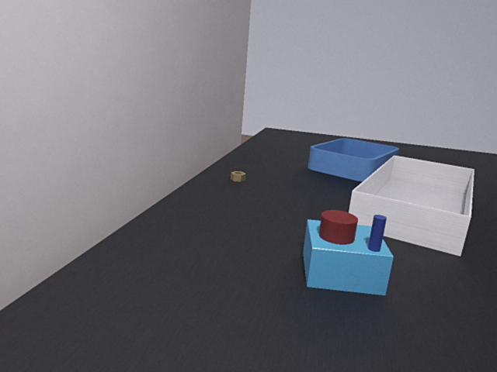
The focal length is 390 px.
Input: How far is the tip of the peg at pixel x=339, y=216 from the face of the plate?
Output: approx. 2.4 cm
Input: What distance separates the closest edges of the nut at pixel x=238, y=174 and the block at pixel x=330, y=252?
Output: approx. 29.9 cm
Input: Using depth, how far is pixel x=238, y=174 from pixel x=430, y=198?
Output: approx. 37.4 cm
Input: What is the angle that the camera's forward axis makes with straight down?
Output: approx. 73 deg
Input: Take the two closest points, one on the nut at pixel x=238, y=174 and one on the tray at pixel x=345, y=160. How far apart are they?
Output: approx. 19.4 cm
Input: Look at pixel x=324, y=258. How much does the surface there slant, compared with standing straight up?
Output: approx. 0 deg
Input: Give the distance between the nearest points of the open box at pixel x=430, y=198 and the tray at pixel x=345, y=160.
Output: approx. 2.4 cm
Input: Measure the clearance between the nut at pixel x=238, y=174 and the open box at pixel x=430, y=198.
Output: approx. 23.3 cm
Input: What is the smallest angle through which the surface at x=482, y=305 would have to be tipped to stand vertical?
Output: approx. 90 deg
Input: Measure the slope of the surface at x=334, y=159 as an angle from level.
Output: approx. 90 deg
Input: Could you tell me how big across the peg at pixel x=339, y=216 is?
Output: approx. 3.9 cm
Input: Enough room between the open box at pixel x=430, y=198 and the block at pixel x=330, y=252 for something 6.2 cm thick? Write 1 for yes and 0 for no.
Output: 1
